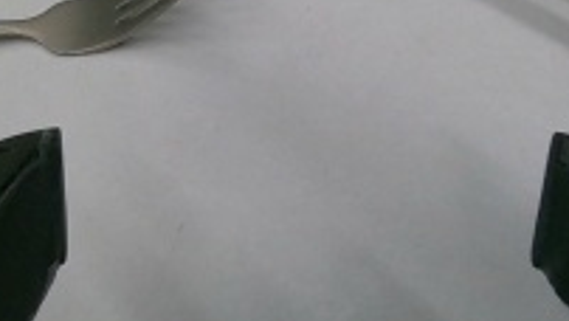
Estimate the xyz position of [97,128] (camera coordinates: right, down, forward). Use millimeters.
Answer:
(-48, -8, 153)

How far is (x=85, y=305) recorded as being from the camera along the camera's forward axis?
0.129 metres

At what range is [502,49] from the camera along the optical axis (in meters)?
0.163

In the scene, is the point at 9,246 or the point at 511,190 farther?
the point at 511,190

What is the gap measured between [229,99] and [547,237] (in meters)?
0.087

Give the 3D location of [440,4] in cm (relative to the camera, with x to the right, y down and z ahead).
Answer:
(4.3, -4.4, 17.2)

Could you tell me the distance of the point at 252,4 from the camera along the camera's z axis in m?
0.174

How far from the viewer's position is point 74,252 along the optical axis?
0.135 meters

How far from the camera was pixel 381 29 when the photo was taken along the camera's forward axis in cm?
16.8

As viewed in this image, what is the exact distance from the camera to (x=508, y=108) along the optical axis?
15.3 cm

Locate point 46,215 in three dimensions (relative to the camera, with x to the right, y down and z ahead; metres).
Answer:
(-0.033, 0.008, 0.084)

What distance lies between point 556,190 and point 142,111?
0.101 metres

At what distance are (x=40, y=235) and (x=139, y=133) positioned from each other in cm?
7.2

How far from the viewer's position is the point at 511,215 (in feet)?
0.453

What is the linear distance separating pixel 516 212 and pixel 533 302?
0.78 inches

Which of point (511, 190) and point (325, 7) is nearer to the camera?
point (511, 190)

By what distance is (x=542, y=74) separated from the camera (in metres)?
0.159

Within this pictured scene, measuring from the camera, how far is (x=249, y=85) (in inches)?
6.26

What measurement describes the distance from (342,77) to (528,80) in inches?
1.83

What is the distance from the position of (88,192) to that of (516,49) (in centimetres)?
11.5

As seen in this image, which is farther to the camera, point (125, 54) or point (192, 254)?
point (125, 54)

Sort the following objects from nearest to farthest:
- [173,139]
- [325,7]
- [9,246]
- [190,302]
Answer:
[9,246] < [190,302] < [173,139] < [325,7]

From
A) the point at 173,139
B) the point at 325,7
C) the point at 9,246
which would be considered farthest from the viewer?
the point at 325,7
